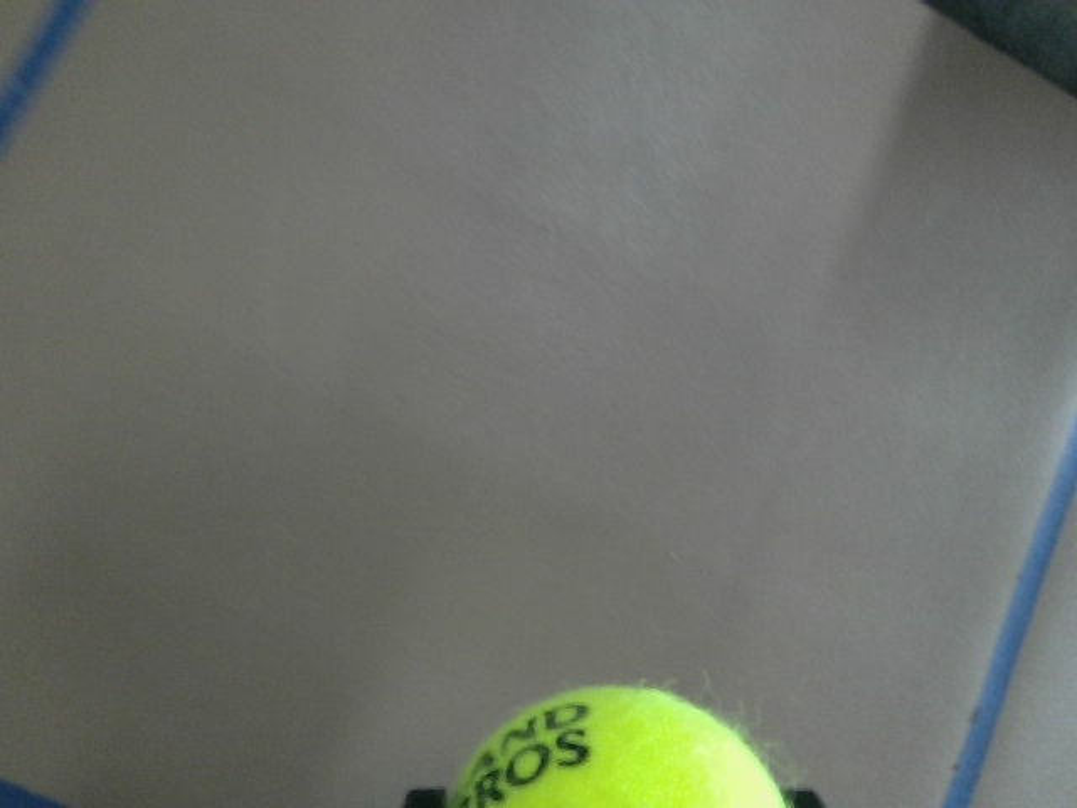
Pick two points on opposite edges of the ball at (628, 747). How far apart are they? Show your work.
Real size ≈ 5.4 cm
Opposite edges: (480, 747), (749, 747)
Size in pixels = 749 - 480 = 269 px
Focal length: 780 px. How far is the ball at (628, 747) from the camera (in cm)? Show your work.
Distance = focal length * real size / size in pixels = 780 * 5.4 / 269 = 15.7 cm
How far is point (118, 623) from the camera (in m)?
0.249
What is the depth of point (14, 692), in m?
0.242
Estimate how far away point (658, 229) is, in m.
0.288
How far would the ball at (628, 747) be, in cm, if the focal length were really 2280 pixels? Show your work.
Distance = focal length * real size / size in pixels = 2280 * 5.4 / 269 = 45.8 cm
